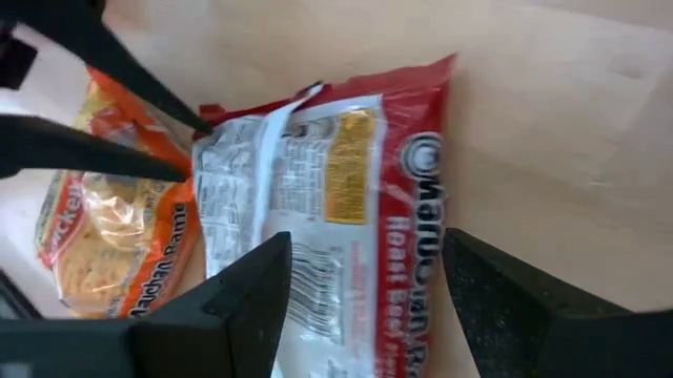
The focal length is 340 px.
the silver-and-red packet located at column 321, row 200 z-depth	112 millimetres
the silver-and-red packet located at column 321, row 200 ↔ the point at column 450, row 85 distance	60 millimetres
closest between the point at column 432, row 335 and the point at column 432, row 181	the point at column 432, row 181
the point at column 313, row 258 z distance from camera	114 millimetres
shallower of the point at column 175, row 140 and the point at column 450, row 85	the point at column 450, row 85
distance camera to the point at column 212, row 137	150 millimetres
